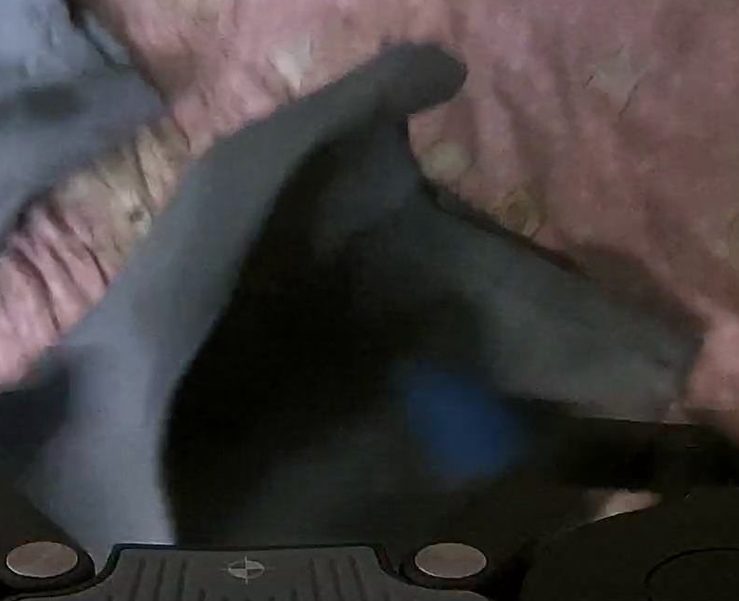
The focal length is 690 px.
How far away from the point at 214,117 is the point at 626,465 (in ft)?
0.713

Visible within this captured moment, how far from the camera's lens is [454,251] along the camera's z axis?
0.641 feet

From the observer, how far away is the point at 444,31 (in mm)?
249

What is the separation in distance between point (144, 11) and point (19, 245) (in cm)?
12.5

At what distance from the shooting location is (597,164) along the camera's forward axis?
214mm

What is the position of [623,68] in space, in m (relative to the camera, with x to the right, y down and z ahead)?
(0.093, -0.080, 0.225)

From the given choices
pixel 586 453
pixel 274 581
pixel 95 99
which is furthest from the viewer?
pixel 95 99

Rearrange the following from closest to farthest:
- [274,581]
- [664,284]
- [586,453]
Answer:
[274,581]
[586,453]
[664,284]

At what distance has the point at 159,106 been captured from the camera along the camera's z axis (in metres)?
0.267

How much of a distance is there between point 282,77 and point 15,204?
12.1 cm

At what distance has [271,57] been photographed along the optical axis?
0.260m

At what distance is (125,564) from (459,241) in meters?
0.151

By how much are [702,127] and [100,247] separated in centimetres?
22.3

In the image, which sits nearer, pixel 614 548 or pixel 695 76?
pixel 614 548

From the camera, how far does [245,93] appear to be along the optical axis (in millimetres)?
258

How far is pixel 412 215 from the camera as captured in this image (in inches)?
7.82

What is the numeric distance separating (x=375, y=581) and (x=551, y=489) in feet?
0.089

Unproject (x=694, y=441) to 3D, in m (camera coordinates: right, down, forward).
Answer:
(0.046, 0.020, 0.088)

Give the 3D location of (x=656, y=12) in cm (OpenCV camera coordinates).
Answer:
(11.3, -10.5, 23.0)

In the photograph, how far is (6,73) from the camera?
287 mm

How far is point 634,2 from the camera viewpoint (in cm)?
23.4

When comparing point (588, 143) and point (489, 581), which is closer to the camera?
point (489, 581)

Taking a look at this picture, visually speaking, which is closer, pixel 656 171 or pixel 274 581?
pixel 274 581
